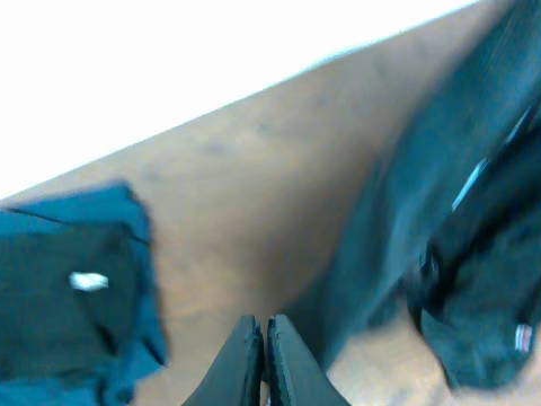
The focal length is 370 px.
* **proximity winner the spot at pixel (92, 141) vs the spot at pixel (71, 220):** The spot at pixel (71, 220).
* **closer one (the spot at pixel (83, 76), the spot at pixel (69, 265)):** The spot at pixel (69, 265).
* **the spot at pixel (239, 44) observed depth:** 60.2 cm.
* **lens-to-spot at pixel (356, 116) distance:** 61.7 cm.
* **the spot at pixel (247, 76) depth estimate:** 65.6 cm.
